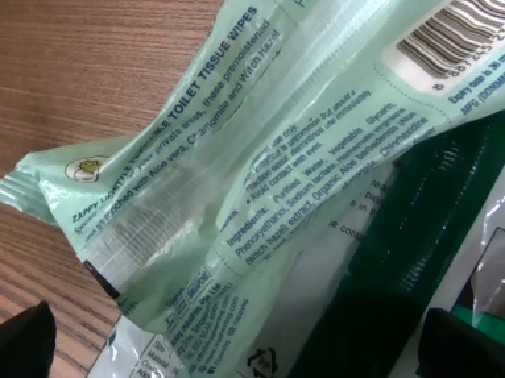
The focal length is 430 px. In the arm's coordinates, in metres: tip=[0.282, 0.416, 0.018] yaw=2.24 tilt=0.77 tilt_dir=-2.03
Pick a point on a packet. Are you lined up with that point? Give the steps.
Packet: at (274, 138)
Where the gripper would land if lowered vertically: (235, 328)
Gap right in the picture ≈ 0.015 m
Gap up in the picture ≈ 0.037 m
Picture right, in the arm's axes = (cos(yaw), sin(yaw)) = (cos(2.24), sin(2.24)) = (-0.620, 0.784)
Picture up, in the arm's axes = (-sin(yaw), cos(yaw)) = (-0.784, -0.620)
Move = gap right · picture right + gap up · picture up = 0.015 · (-0.620, 0.784) + 0.037 · (-0.784, -0.620) = (-0.038, -0.011) m
Target = tip + move = (0.282, 0.416) + (-0.038, -0.011) = (0.244, 0.405) m
Distance to move = √((-0.038)² + (-0.011)²) = 0.040 m
Lined up (within 0.02 m)? 0.040 ≥ 0.02, so no
